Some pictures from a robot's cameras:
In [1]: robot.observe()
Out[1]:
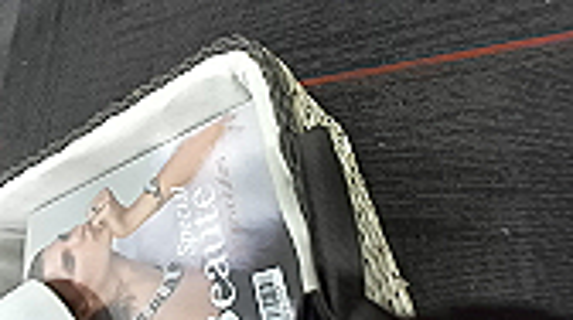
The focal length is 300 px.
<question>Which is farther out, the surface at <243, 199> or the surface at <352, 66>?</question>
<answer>surface at <352, 66></answer>
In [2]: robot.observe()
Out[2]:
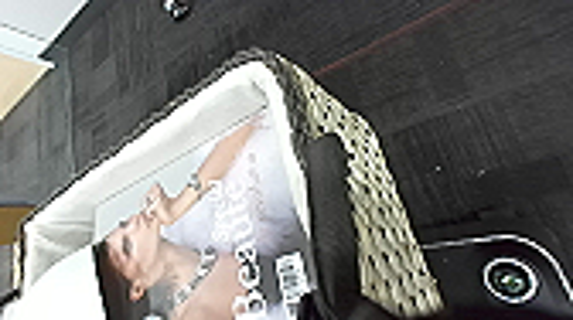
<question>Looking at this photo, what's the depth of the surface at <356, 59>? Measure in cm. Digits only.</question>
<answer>81.6</answer>
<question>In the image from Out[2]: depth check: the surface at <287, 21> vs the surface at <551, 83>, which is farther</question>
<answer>surface at <287, 21></answer>
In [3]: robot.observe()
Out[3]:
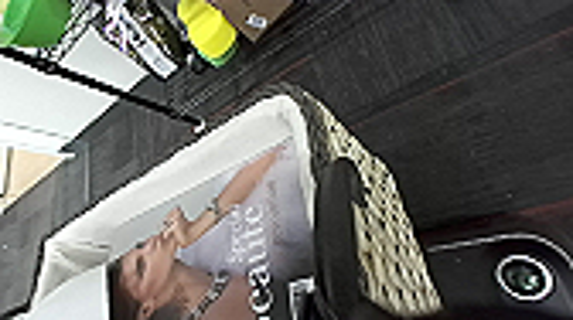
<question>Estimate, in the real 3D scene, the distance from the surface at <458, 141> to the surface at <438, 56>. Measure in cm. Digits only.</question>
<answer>22.8</answer>
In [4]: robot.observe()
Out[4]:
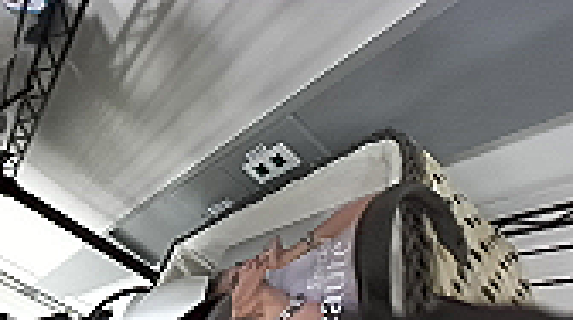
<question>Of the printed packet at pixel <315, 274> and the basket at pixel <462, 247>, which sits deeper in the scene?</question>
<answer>printed packet</answer>
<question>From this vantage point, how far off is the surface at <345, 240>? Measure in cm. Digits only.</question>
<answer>24.0</answer>
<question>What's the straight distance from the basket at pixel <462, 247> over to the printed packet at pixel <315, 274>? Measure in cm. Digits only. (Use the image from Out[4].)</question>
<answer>10.8</answer>
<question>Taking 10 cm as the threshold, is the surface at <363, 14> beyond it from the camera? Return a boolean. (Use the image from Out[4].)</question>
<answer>True</answer>
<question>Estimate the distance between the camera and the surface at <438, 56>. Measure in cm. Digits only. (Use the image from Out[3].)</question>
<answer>74.9</answer>
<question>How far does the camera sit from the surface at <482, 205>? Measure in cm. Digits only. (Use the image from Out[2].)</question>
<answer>63.1</answer>
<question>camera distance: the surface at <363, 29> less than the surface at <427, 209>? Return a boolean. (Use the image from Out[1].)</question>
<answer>False</answer>
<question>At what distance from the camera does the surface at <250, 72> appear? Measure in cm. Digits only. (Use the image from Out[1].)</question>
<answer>16.9</answer>
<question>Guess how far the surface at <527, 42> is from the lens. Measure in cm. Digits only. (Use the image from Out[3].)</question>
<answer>65.0</answer>
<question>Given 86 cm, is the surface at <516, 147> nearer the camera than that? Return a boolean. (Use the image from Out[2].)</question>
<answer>True</answer>
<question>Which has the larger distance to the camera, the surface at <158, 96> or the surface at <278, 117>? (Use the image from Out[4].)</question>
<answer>surface at <158, 96></answer>
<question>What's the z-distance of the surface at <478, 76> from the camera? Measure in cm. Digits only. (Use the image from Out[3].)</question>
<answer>69.1</answer>
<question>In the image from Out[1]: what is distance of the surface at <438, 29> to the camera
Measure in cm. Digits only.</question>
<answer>29.6</answer>
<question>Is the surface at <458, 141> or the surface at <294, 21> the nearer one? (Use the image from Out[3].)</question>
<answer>surface at <458, 141></answer>
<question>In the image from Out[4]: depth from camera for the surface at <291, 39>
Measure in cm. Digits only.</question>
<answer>27.7</answer>
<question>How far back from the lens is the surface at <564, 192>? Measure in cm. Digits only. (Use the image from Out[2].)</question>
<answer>56.2</answer>
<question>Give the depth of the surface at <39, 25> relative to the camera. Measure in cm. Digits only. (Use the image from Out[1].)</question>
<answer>64.3</answer>
